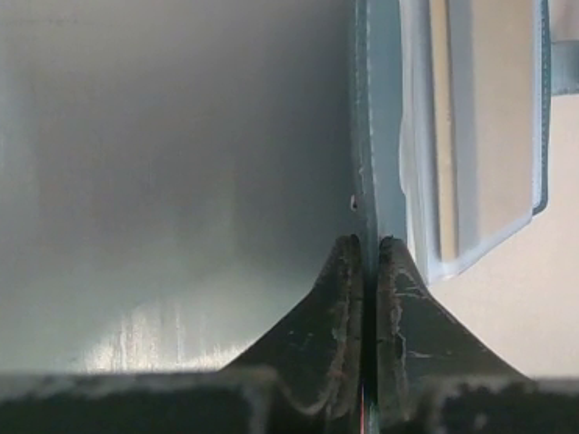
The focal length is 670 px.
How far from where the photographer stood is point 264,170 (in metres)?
0.157

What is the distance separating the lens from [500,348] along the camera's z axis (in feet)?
0.861

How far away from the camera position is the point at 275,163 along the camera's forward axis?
6.28 inches

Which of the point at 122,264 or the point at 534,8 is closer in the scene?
the point at 122,264

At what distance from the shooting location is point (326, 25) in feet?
0.535

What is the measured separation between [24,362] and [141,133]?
0.046 metres

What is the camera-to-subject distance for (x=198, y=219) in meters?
0.148

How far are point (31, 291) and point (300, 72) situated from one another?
7.5 centimetres

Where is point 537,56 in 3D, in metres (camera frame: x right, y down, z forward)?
(0.089, -0.057, 0.228)

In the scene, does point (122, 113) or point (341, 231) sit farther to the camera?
point (341, 231)

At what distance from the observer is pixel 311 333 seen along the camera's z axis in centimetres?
9.3

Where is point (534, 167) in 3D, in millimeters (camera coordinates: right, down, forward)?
(93, -18, 243)

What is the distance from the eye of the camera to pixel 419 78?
0.175 meters

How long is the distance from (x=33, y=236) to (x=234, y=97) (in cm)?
5.0

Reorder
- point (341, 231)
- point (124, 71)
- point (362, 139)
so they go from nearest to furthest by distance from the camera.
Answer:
point (124, 71)
point (362, 139)
point (341, 231)

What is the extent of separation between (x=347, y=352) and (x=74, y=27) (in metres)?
0.075

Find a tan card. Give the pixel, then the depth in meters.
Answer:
(487, 91), 0.205 meters

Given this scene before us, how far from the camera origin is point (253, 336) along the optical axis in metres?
0.165
